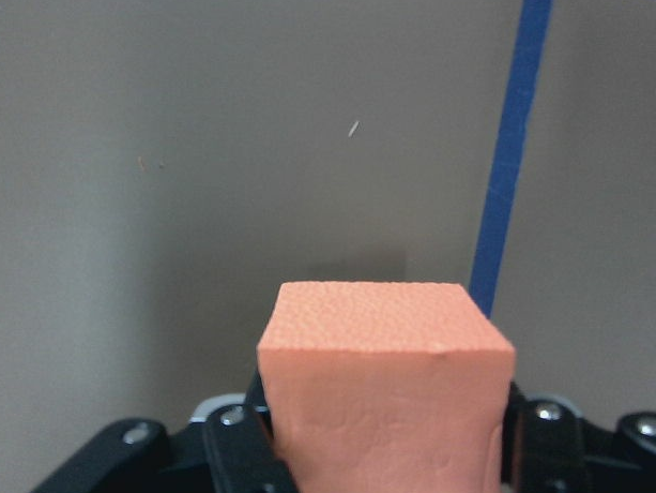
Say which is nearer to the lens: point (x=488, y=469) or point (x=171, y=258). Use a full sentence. Of point (x=488, y=469) and point (x=171, y=258), the one in front from the camera's view is point (x=488, y=469).
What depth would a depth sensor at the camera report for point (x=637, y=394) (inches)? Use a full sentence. Relative to the camera, point (x=637, y=394) sits at a depth of 7.2 inches.
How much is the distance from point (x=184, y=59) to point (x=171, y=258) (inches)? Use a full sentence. As the crow flies, point (x=184, y=59) to point (x=171, y=258) is 2.8 inches.
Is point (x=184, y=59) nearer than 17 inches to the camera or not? Yes.
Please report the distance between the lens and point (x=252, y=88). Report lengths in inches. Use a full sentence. Point (x=252, y=88) is at a depth of 6.8 inches.
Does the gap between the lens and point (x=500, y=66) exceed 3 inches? Yes.
